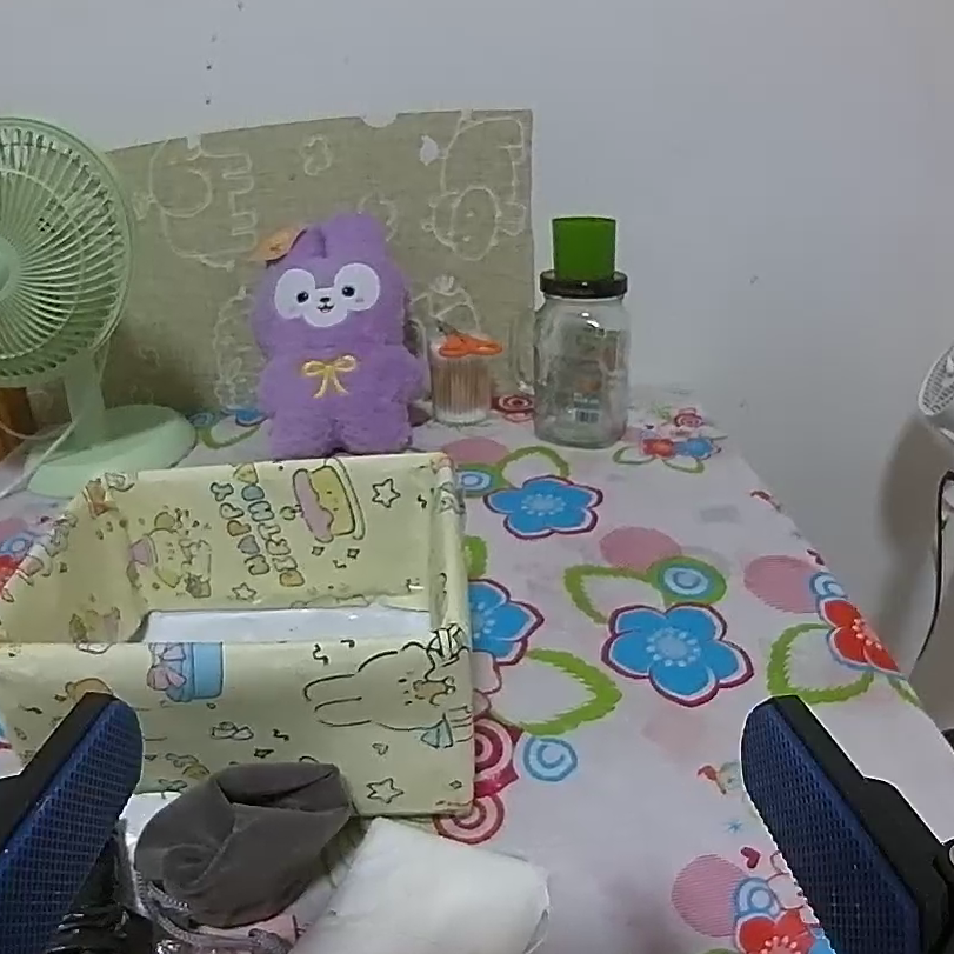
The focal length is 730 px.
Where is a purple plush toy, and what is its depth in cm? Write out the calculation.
Pixel: (344, 375)
Edge pixels: (258, 341), (403, 329)
Span in the image = sqrt((403 - 258)^2 + (341 - 329)^2) = 145 px
Actual span: about 12.6 cm
Distance = focal length * actual span / span in the image = 730 * 12.6 / 145 = 63.4 cm
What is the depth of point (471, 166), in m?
0.625
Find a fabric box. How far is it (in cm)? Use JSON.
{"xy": [266, 609], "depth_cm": 39.2}
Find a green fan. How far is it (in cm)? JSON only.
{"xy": [11, 232], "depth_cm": 42.9}
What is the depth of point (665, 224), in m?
0.645
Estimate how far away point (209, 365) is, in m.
0.711
